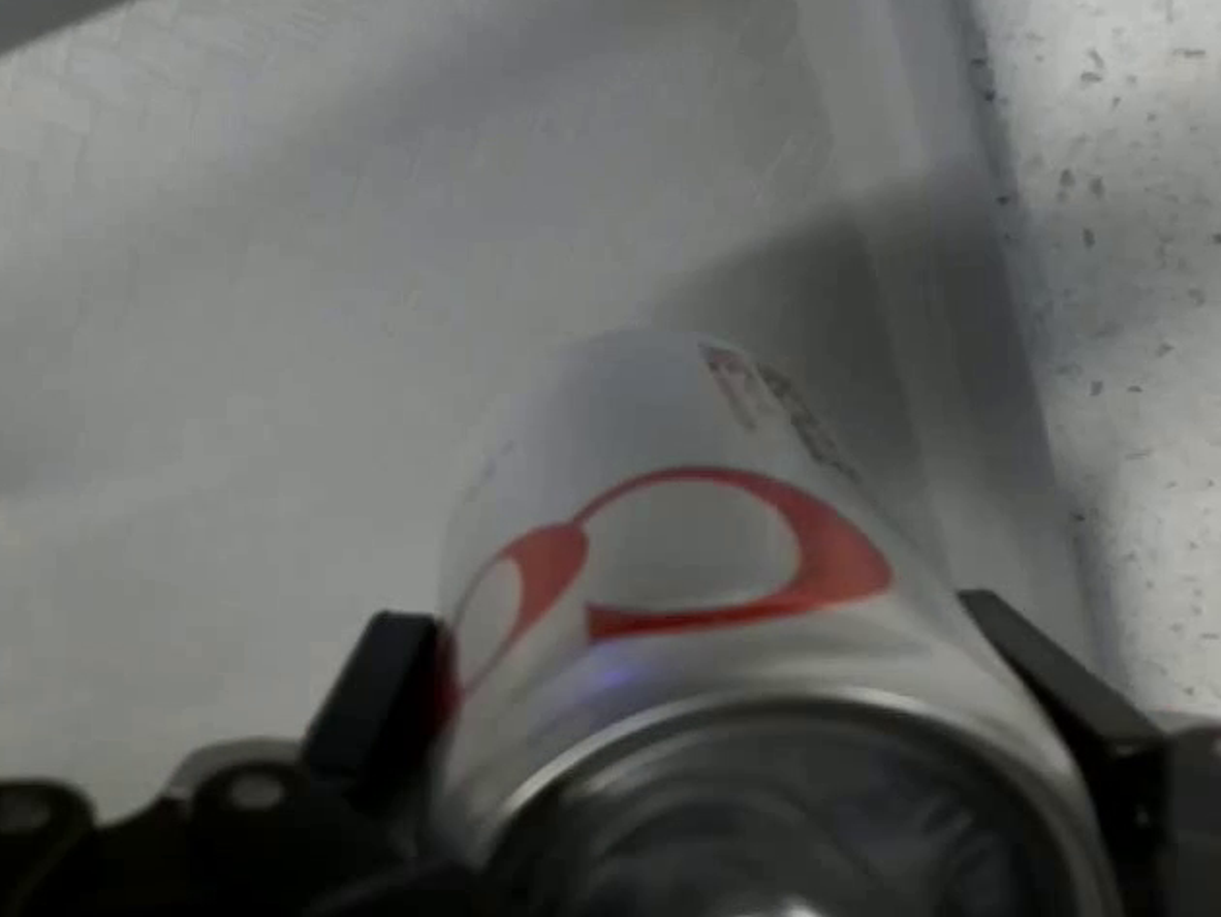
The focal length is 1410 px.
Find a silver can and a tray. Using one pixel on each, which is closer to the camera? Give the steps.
Silver can: pixel (675, 551), depth ≈ 14.0 cm
Tray: pixel (250, 243), depth ≈ 26.8 cm
Compare the depths: 14.0 < 26.8
Closer to the camera: silver can
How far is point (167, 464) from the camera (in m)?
0.294
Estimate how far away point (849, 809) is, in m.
0.122
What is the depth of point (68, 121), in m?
0.263
